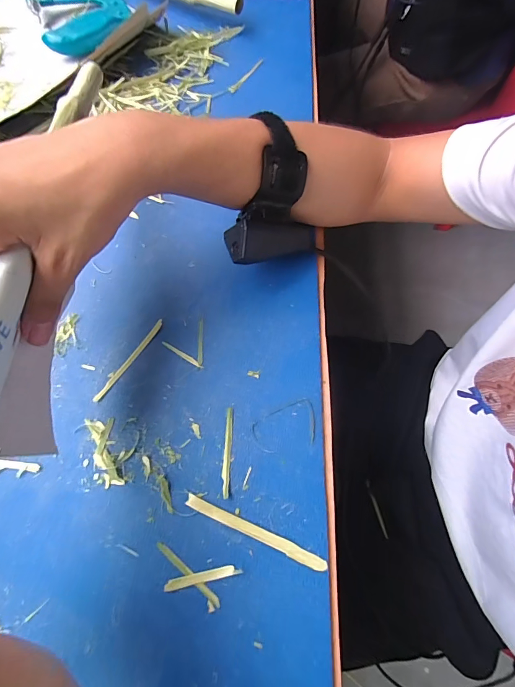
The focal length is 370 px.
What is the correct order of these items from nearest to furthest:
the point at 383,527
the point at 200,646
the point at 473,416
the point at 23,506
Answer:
the point at 200,646, the point at 23,506, the point at 473,416, the point at 383,527

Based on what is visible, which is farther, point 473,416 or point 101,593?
point 473,416

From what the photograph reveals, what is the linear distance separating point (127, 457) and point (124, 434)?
0.017m

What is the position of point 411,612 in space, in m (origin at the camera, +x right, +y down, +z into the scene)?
(0.190, 0.331, 0.463)

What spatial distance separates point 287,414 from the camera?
287 mm

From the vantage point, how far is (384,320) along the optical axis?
128.3 cm

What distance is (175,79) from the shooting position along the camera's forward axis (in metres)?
0.415

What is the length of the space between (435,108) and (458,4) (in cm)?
21.8

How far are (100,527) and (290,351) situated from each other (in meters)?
0.187

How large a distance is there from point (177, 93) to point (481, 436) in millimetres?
488

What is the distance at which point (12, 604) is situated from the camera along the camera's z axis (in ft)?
0.827

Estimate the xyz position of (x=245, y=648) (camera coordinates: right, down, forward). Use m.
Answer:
(-0.007, 0.191, 0.239)

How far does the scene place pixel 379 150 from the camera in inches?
12.12

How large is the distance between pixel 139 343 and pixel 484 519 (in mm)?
371

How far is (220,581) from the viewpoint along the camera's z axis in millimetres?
251

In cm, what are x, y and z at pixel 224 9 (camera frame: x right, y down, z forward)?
(-3.9, -39.4, 42.3)

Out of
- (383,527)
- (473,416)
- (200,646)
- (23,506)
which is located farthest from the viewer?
(383,527)

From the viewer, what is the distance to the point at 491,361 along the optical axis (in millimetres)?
314

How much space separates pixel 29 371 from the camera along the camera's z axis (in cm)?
23.5

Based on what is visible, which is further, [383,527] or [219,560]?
[383,527]

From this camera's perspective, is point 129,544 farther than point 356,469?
No

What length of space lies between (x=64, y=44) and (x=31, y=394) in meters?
0.414

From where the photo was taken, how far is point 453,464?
403 millimetres
